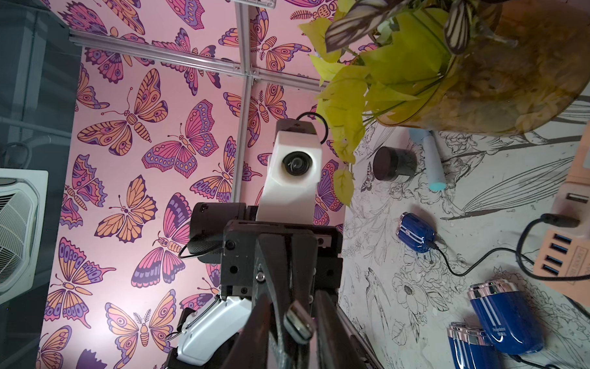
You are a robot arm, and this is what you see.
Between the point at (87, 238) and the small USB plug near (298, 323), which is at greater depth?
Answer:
That's the point at (87, 238).
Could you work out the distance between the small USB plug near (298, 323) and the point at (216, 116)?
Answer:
It's about 79.5 centimeters.
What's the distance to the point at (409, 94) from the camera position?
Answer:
22.7 centimeters from the camera.
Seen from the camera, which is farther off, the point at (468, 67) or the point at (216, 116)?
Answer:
It's the point at (216, 116).
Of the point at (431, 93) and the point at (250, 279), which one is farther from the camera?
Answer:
The point at (431, 93) is the more distant one.
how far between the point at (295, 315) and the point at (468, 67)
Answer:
That's roughly 26.3 centimeters.
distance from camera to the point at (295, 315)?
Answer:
Maybe 10.4 centimeters.
